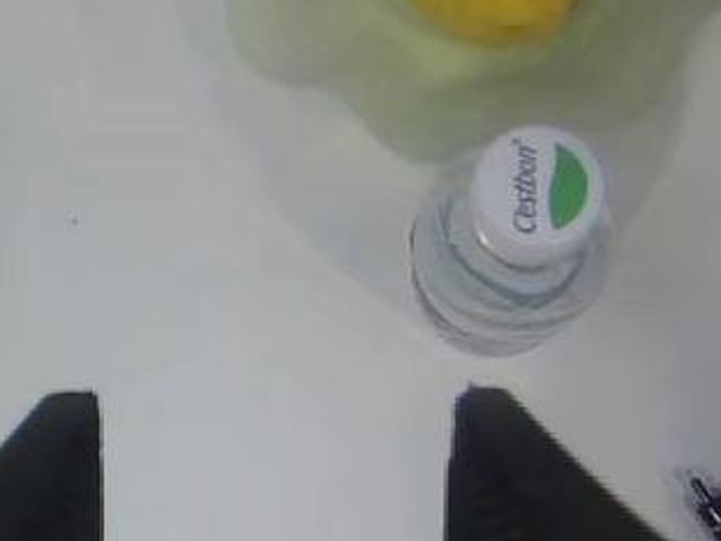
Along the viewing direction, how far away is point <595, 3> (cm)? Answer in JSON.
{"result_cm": 46.4}
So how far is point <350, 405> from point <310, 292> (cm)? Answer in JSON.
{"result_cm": 4.7}
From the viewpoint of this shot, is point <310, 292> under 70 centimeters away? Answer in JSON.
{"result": true}
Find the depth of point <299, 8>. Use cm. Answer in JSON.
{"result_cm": 45.3}
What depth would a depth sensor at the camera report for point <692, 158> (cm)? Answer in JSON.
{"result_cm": 46.1}
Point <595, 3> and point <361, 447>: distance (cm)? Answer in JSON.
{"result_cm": 20.0}
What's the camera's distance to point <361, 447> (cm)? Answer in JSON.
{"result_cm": 45.1}
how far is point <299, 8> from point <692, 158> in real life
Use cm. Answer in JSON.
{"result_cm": 16.6}
